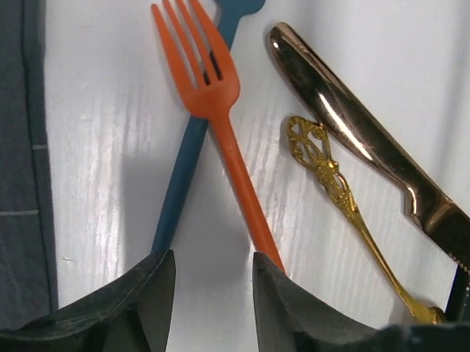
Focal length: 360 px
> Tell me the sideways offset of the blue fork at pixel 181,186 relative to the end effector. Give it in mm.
left: 13
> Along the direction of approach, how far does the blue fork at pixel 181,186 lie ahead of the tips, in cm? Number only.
2.4
